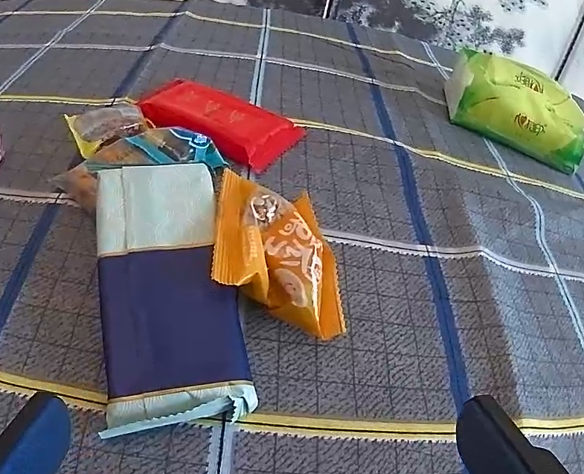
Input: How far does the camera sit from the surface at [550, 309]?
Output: About 0.243 metres from the camera.
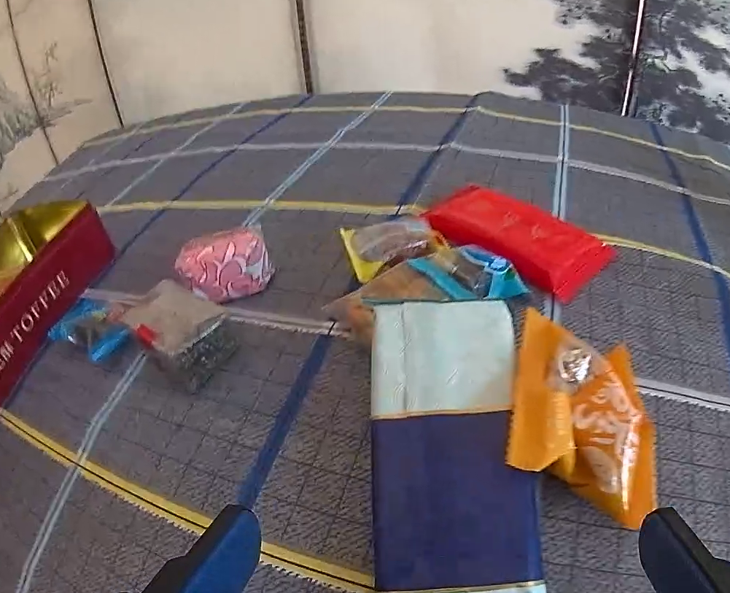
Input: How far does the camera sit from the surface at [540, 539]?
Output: About 0.118 metres from the camera.
